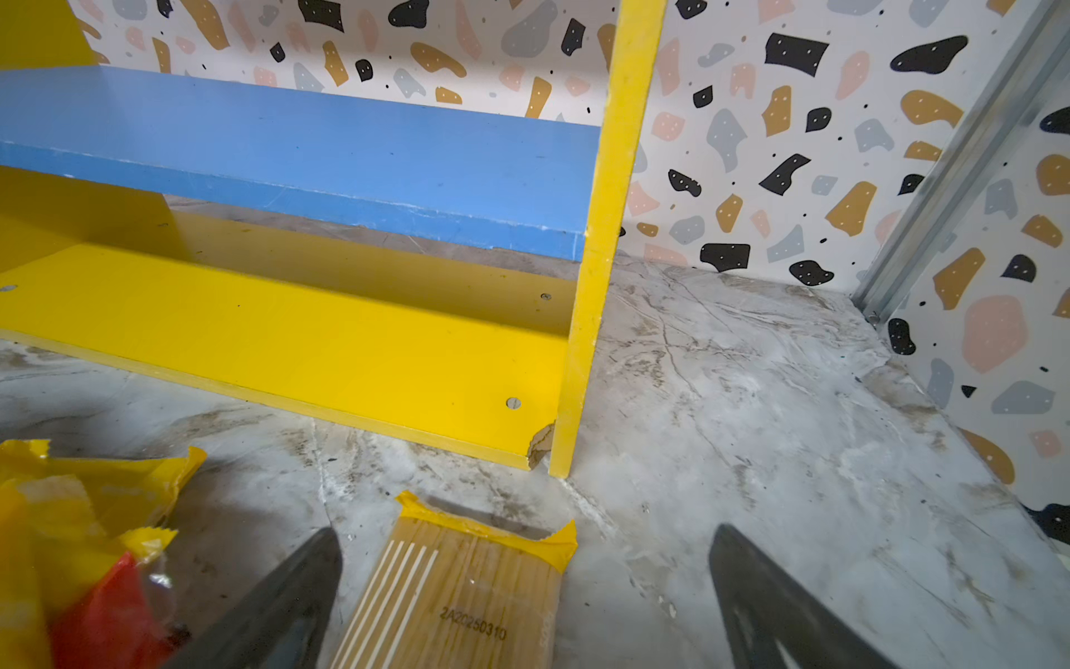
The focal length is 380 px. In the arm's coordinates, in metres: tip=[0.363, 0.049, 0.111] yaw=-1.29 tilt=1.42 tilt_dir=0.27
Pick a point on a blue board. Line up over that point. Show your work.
Blue board: pixel (447, 175)
Where the gripper would land: (506, 654)
Error right in the image ≈ -0.038 m
Error up in the image ≈ 0.134 m
Image right, in the arm's axes = (cos(yaw), sin(yaw)) = (cos(-1.29), sin(-1.29)) = (0.277, -0.961)
Image up, in the arm's axes = (-sin(yaw), cos(yaw)) = (0.961, 0.277)
Move = error right · image right + error up · image up = -0.038 · (0.277, -0.961) + 0.134 · (0.961, 0.277) = (0.118, 0.074) m
Goal = tip + move = (0.363, 0.049) + (0.118, 0.074) = (0.481, 0.123) m
Length of the move = √(0.118² + 0.074²) = 0.139 m
Lined up before the move (within 0.02 m)? 0.139 ≥ 0.02, so no
